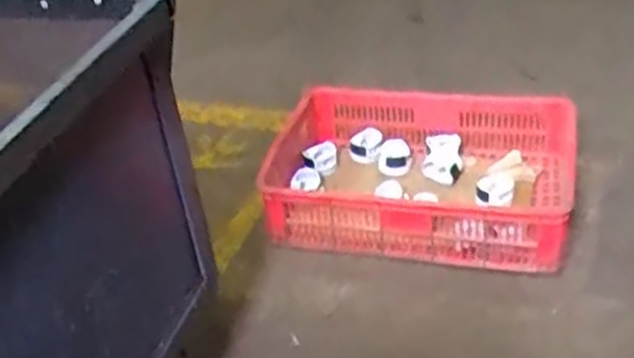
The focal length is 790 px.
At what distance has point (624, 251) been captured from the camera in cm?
164.4

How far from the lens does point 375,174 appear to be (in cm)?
184.0

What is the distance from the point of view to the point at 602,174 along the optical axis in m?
1.67

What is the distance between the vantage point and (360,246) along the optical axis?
1.59 m

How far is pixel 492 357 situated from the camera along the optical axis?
52.61 inches

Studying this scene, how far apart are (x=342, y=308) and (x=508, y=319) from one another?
0.30 metres

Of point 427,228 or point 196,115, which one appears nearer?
point 427,228

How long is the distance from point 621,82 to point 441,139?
0.53 meters

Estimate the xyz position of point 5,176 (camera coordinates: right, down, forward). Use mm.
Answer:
(-288, -2, 738)

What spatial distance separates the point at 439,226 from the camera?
61.01 inches

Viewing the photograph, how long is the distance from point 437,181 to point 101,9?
36.37 inches

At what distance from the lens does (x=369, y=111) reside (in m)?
1.83

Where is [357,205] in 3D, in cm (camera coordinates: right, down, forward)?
(7.9, 5.2, 156.6)

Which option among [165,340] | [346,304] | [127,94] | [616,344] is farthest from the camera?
[346,304]

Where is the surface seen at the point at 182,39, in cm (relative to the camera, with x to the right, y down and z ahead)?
(-37.9, -39.5, 224.6)

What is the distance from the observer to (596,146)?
5.505 feet

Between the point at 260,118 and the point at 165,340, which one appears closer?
the point at 165,340

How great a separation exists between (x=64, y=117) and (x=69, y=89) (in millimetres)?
65

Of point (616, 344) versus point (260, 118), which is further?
point (260, 118)

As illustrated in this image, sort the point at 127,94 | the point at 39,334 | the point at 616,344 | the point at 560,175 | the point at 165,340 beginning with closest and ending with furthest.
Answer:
the point at 39,334 < the point at 127,94 < the point at 165,340 < the point at 616,344 < the point at 560,175

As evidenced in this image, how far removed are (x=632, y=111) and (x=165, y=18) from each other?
1.38 m

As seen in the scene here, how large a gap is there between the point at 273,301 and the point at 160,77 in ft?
1.69

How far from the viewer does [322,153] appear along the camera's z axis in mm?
1837
